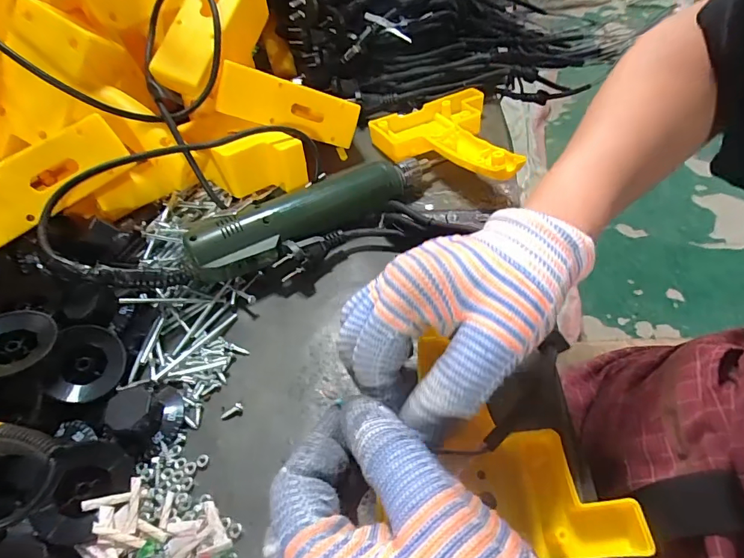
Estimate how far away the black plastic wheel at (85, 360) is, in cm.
28.6
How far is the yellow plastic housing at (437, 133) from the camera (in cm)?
42.3
